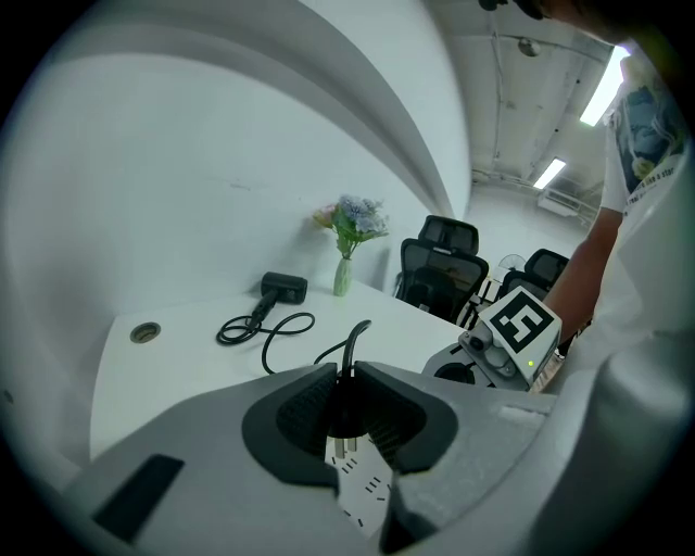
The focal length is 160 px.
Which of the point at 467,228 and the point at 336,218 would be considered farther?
the point at 467,228

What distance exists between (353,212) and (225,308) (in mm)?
409

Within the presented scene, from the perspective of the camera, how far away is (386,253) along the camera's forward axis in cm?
107.0

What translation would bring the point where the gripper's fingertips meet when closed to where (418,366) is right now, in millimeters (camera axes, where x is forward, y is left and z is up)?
(192, -140, -133)

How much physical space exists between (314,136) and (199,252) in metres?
0.483

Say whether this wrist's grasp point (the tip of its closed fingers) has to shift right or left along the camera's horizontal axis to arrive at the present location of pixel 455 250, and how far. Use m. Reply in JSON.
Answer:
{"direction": "right", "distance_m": 0.589}

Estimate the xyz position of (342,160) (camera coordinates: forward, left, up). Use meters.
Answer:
(0.550, 0.020, 0.450)

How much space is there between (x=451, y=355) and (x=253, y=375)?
28.7 centimetres

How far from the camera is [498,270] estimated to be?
3.504 m

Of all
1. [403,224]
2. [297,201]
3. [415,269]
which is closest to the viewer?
[297,201]

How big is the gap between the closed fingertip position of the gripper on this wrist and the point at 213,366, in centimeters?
25.8

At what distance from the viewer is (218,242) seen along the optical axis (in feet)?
1.126

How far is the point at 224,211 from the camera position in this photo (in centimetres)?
33.0

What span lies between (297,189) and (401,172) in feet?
2.546

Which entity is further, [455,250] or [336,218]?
[455,250]

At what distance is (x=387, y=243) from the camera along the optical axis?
1.039m

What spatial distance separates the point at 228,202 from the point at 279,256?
0.217 metres

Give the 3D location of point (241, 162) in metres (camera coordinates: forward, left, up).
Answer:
(0.315, 0.263, 0.286)

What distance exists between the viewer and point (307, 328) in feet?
1.133

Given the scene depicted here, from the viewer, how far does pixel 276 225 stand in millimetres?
451

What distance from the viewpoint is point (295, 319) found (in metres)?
0.385

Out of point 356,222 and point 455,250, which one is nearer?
point 356,222

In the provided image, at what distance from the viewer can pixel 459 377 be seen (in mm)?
163

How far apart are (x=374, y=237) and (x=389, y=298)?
279 mm

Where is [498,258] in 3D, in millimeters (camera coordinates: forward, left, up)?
(3638, -4250, 516)

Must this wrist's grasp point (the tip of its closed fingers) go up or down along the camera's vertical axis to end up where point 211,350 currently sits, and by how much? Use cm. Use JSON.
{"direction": "down", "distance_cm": 7.6}

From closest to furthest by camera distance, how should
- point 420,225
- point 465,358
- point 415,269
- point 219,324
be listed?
point 465,358, point 219,324, point 415,269, point 420,225
